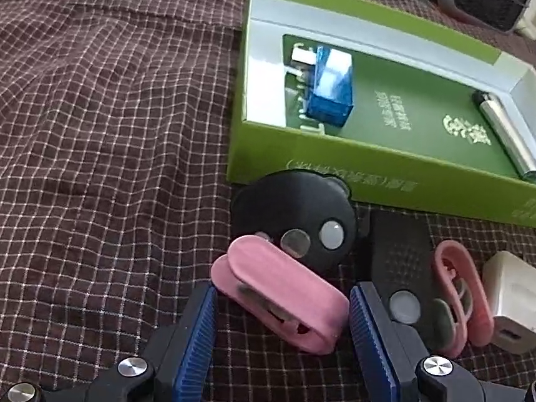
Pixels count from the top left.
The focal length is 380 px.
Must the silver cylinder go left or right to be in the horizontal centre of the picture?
Left
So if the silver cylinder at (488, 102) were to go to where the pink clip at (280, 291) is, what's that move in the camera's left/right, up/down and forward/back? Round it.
Left 15 cm, down 10 cm and back 13 cm
